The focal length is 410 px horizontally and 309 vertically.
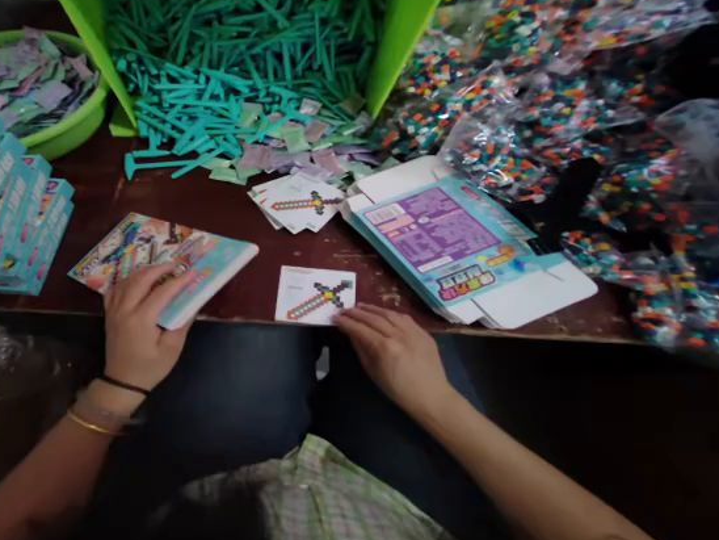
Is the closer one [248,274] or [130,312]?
[130,312]

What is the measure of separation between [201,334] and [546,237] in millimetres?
431

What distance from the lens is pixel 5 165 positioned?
0.332m

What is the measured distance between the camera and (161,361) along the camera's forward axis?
34.1cm

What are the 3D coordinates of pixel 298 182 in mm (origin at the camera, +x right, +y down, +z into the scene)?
(-83, -162, 568)

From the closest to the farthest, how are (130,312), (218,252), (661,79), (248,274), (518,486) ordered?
(130,312) < (218,252) < (518,486) < (248,274) < (661,79)

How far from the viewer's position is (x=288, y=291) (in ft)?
1.683

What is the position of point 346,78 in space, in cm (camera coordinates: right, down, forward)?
(-1.6, -41.6, 65.1)

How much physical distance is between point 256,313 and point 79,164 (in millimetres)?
420

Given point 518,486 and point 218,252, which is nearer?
point 218,252

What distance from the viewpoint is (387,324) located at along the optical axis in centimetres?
46.2

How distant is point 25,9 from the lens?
0.596 meters

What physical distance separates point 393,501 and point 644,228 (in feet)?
1.716

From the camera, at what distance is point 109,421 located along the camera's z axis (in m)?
0.328

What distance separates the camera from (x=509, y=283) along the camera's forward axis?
21.26 inches

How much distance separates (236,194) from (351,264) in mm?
203

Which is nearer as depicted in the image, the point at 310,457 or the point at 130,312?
the point at 130,312

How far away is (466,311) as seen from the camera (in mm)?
519

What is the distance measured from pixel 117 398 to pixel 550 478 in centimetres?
37.0

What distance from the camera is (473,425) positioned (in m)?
0.445

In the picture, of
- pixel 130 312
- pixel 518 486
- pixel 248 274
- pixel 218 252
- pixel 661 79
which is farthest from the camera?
pixel 661 79

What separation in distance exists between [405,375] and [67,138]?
562mm

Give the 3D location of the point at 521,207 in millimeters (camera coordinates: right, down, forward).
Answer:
(187, -104, 576)
